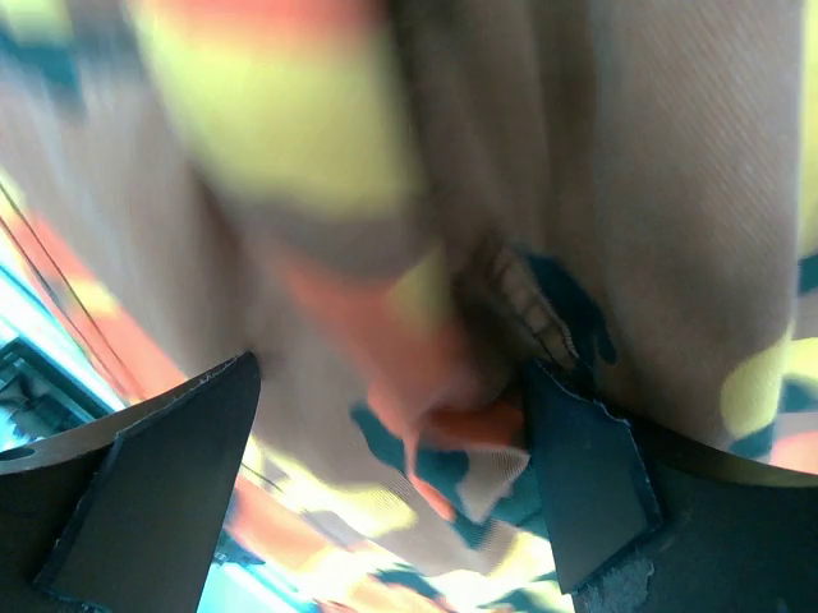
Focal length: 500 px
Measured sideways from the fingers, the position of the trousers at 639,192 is 45 millimetres right.
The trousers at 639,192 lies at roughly 84 millimetres from the camera.
